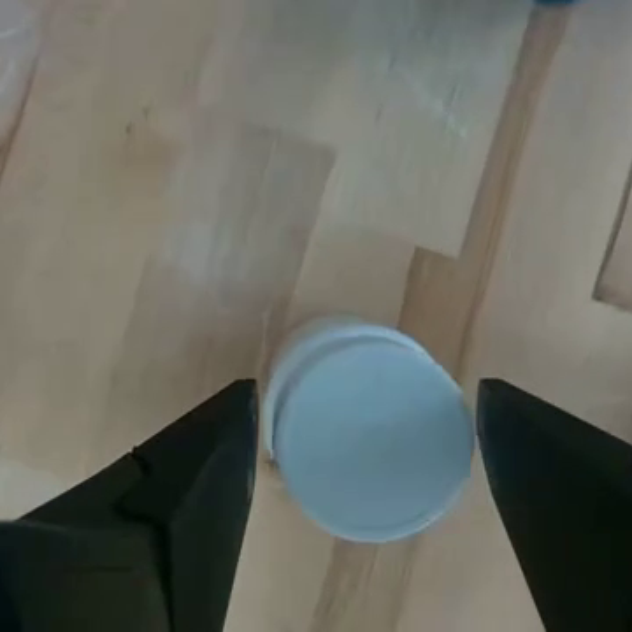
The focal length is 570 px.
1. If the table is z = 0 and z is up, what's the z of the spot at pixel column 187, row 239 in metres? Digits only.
0.000
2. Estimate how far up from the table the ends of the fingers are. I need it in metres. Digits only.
0.059
